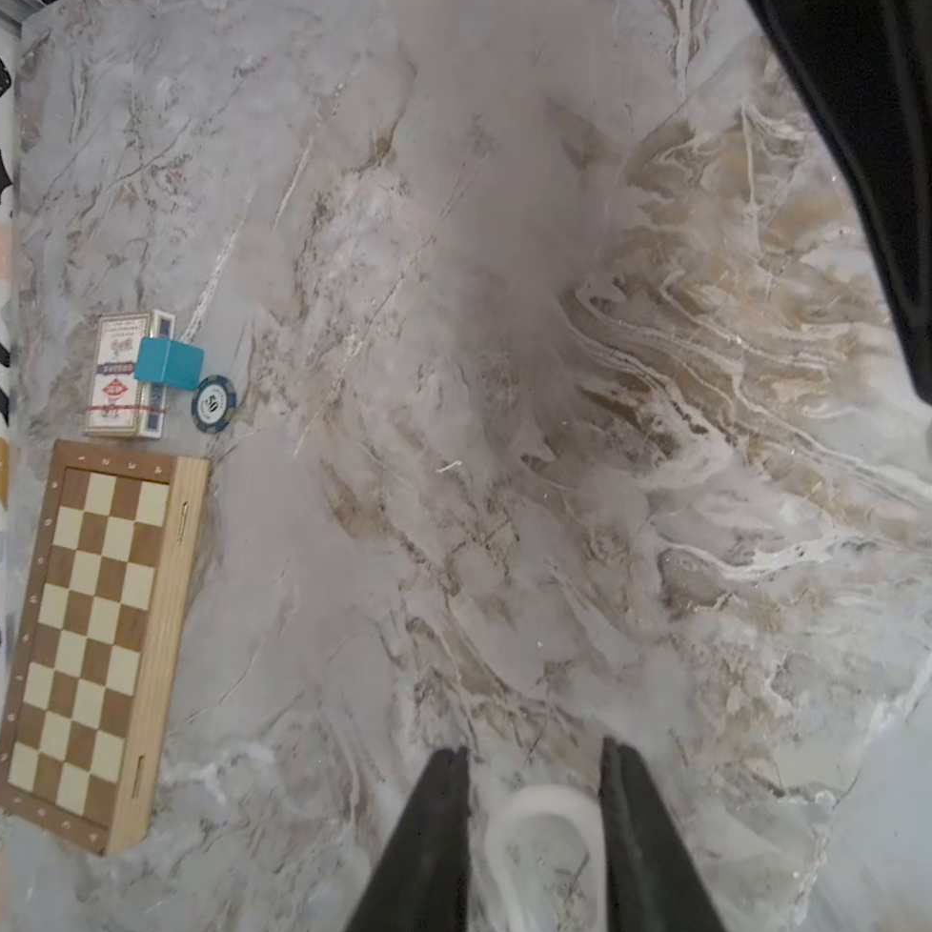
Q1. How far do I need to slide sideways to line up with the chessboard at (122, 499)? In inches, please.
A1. Left by 11.1 inches

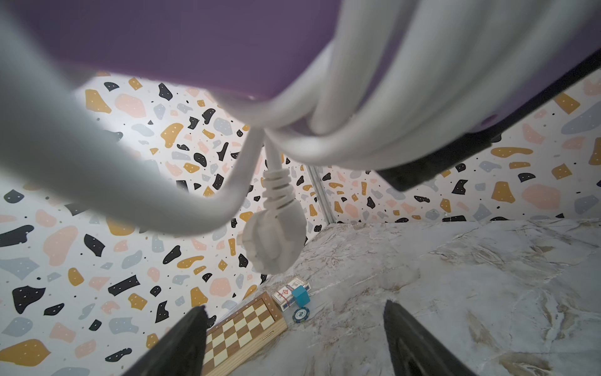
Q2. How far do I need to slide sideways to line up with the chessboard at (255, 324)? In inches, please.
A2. Left by 3.4 inches

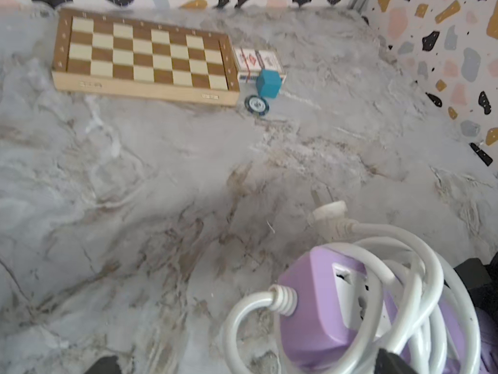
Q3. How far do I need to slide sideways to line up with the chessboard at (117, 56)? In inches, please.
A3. Left by 6.8 inches

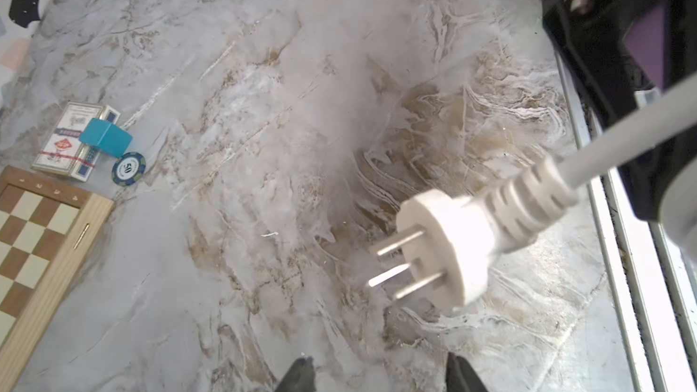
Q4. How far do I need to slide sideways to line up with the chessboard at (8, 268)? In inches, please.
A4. Left by 14.2 inches

